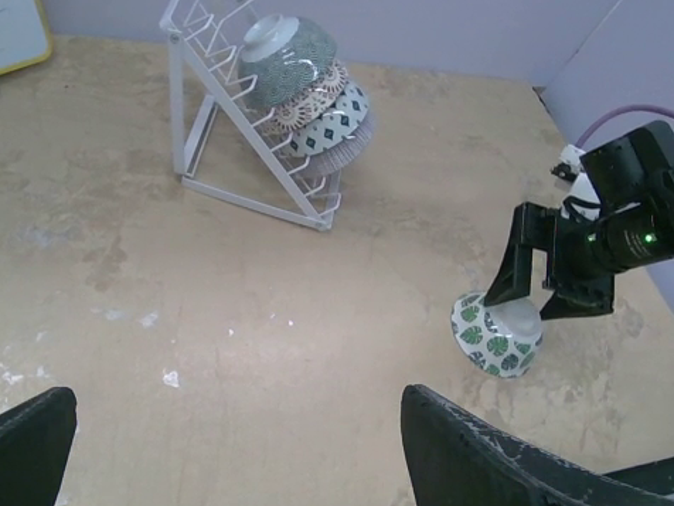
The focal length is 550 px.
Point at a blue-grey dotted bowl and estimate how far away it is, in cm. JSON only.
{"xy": [303, 60], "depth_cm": 56.7}
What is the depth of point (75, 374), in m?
0.527
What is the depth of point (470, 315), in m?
0.676
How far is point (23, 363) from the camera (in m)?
0.518
